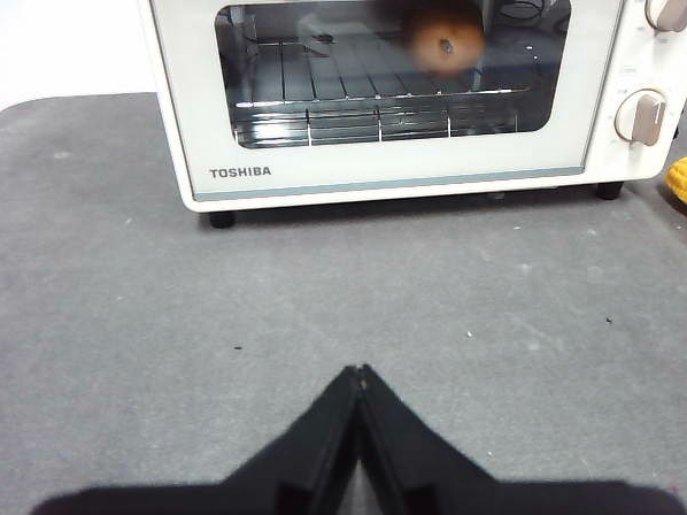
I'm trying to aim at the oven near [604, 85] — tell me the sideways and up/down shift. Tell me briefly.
168mm right and 68mm up.
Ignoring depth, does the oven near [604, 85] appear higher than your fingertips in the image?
Yes.
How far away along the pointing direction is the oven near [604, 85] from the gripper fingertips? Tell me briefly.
275mm ahead.
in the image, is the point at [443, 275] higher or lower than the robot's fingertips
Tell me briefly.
The point at [443, 275] is higher in the image.
